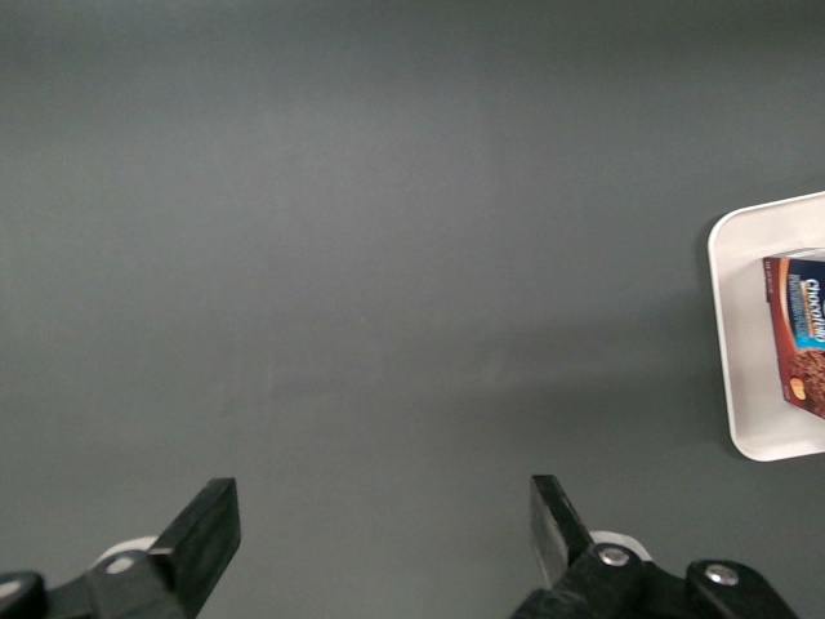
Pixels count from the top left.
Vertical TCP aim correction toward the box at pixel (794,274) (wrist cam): up
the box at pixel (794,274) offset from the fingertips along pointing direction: 27.6 centimeters
